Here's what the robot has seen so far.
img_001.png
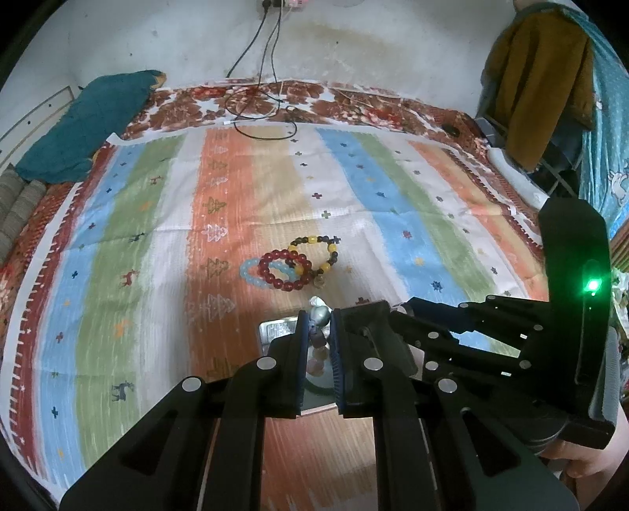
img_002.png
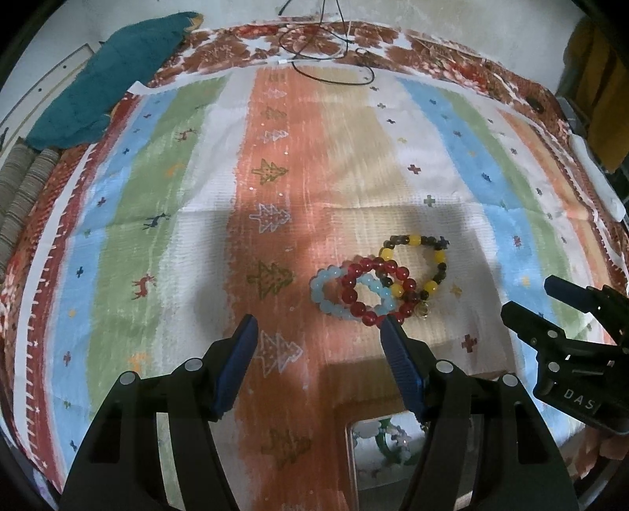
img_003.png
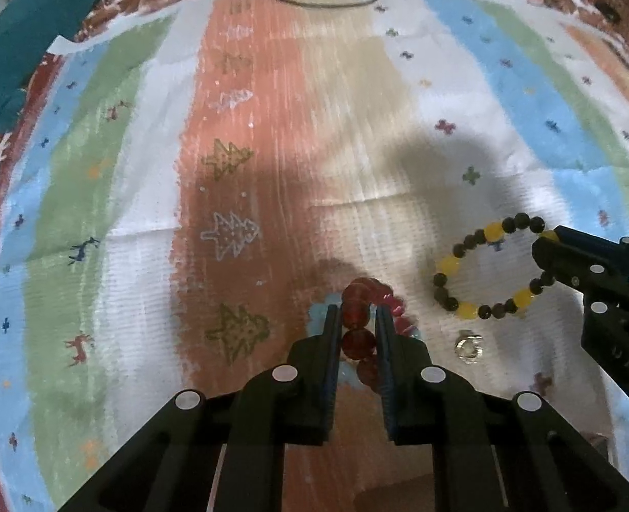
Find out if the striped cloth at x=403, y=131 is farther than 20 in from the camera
no

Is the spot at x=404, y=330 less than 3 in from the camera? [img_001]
no

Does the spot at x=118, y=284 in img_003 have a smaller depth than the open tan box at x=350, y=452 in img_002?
no

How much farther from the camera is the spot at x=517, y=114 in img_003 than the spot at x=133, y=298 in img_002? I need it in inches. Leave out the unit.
2.2

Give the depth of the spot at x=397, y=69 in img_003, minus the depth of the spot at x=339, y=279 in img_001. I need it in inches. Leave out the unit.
-2.7

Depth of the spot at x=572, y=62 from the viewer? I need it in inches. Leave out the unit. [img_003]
12.1

